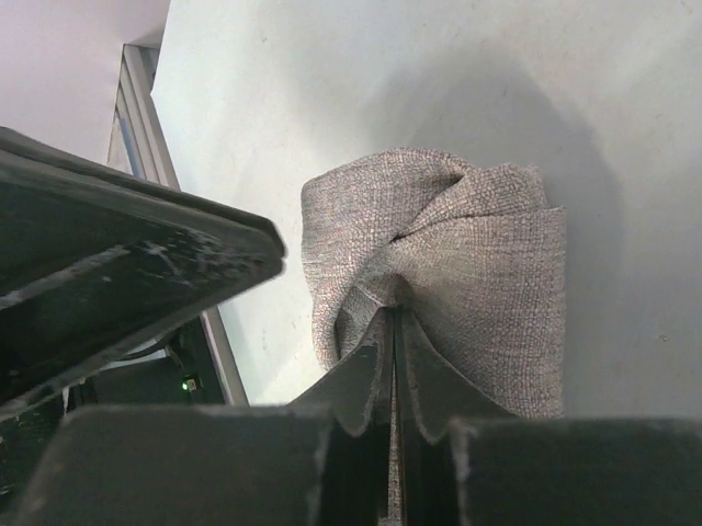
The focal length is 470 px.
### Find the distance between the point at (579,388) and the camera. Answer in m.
Approx. 0.11 m

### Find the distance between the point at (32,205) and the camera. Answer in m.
Approx. 0.12 m

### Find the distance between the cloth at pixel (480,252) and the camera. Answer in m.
Approx. 0.11 m

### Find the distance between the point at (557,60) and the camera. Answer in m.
Approx. 0.11 m

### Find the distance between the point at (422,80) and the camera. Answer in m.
Approx. 0.14 m

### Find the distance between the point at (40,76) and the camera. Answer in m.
Approx. 0.44 m

